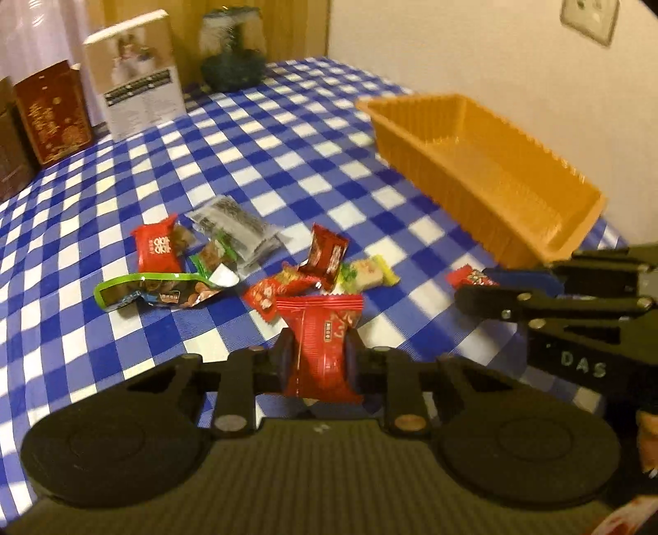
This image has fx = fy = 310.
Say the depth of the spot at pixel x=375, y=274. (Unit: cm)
23.7
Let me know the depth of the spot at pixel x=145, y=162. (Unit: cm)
35.5
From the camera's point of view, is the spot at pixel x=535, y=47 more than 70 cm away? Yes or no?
No
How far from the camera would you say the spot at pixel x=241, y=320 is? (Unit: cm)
22.2
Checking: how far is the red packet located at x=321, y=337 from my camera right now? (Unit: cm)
15.1
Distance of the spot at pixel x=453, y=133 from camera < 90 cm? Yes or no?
Yes
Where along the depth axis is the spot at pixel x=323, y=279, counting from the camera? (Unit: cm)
23.8
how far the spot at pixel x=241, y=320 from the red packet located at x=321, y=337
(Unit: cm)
9.2
